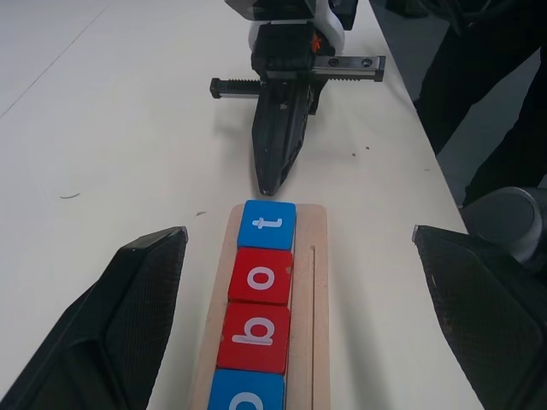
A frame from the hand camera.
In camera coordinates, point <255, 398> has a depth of 131 millimeters.
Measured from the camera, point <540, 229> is 311 millimeters away.
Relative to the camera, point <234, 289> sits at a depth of 162 millimeters.
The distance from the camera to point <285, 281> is 164 millimeters.
